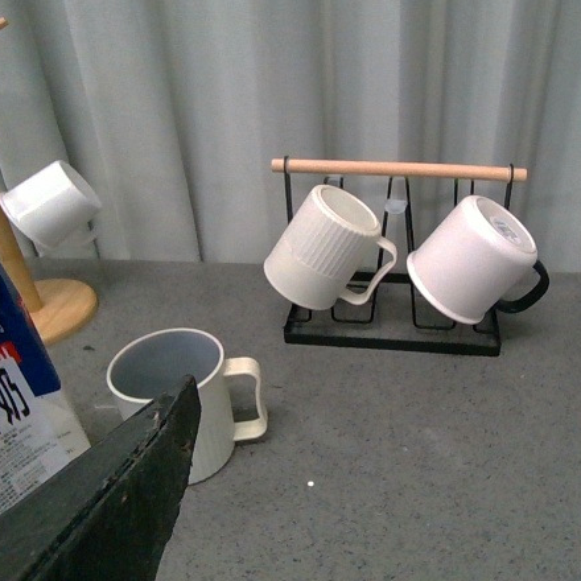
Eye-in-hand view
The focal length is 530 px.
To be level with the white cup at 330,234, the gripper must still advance 34.9 cm.
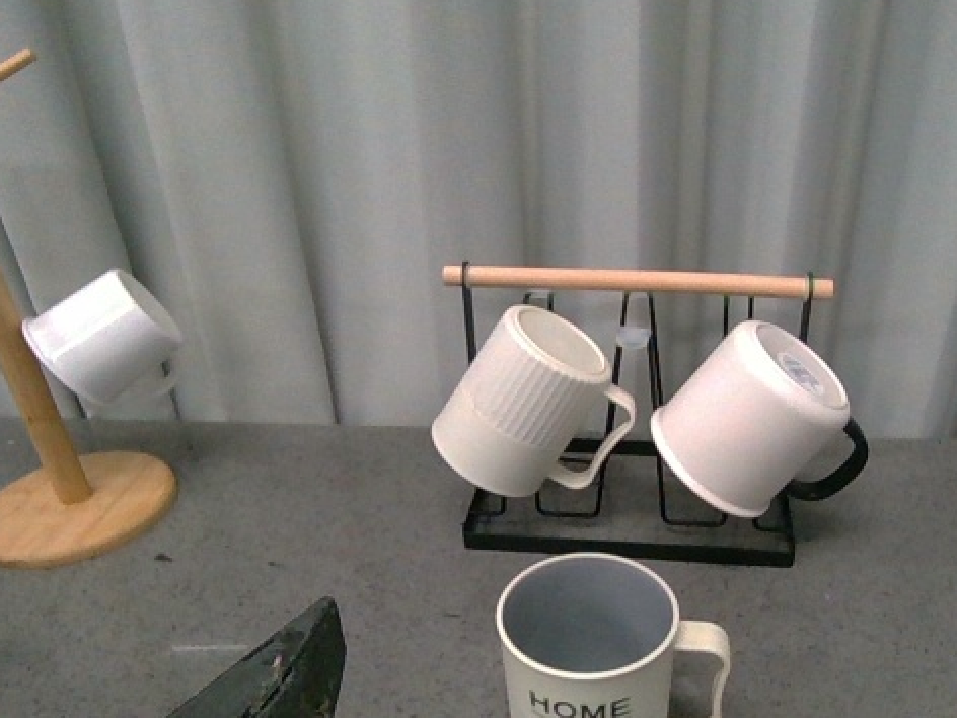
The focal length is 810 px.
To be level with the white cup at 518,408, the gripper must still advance 34.9 cm.
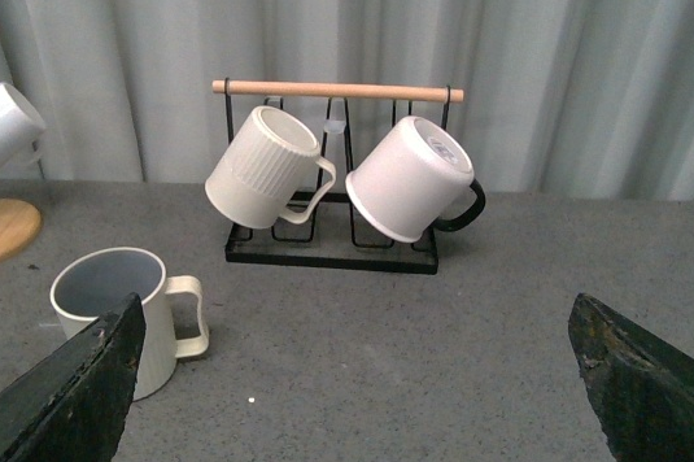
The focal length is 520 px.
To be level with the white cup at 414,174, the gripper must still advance 32.4 cm.
